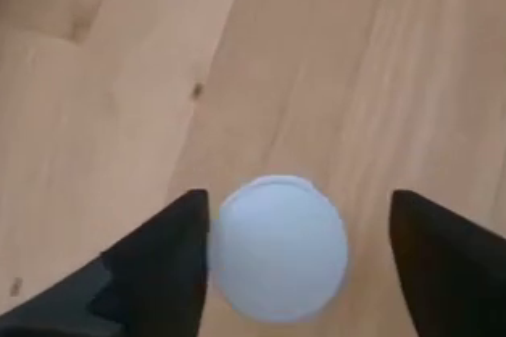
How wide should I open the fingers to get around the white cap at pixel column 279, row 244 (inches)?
1.0 in

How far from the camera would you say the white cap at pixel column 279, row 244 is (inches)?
3.7 in

